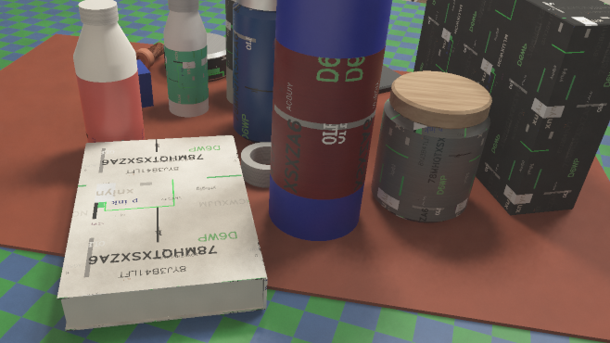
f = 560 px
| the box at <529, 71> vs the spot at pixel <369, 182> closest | box at <529, 71> |
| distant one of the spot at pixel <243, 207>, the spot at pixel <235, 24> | spot at pixel <235, 24> |
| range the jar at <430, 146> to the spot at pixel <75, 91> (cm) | 41.9 |
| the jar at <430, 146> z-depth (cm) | 42.6 |
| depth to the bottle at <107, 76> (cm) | 46.2 |
